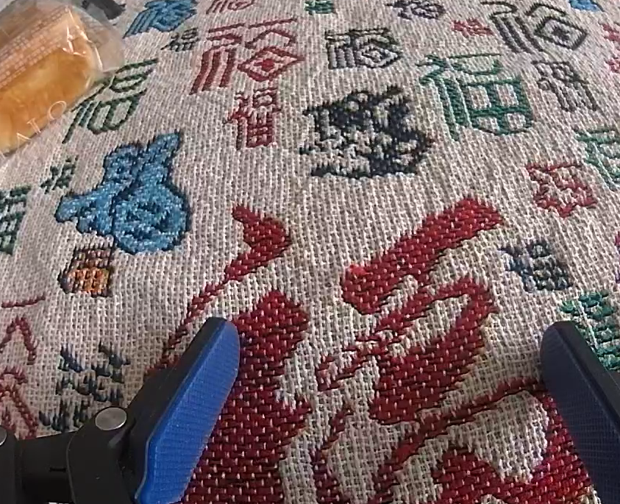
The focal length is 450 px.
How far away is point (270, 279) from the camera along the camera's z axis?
133mm

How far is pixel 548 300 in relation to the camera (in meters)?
0.116

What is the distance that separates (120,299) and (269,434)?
0.209 feet

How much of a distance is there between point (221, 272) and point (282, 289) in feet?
0.066

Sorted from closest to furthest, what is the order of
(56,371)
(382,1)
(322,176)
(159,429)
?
(159,429) < (56,371) < (322,176) < (382,1)

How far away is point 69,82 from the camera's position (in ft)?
0.607

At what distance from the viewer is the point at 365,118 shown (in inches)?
6.45

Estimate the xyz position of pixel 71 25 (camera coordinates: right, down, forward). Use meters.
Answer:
(-0.114, -0.098, 0.169)

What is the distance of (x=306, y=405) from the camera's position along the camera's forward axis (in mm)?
112

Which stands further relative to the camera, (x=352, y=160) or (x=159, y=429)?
(x=352, y=160)

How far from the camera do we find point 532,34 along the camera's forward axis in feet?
0.611

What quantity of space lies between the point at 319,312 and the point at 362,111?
83mm

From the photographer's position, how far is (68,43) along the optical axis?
0.170 meters

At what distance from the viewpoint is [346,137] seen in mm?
160

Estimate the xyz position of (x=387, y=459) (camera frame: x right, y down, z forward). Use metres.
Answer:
(0.017, 0.051, 0.102)

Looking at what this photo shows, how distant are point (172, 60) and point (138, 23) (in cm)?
6.4

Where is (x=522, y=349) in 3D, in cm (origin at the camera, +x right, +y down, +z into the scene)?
(5.6, 2.7, 11.0)

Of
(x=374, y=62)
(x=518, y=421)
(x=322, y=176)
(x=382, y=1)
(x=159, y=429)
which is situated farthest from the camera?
(x=382, y=1)

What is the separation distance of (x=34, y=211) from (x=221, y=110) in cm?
9.0

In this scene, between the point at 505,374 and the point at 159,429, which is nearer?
the point at 159,429

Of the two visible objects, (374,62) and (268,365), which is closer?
(268,365)

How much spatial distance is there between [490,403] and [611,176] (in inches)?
3.73

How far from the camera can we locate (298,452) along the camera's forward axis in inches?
4.16
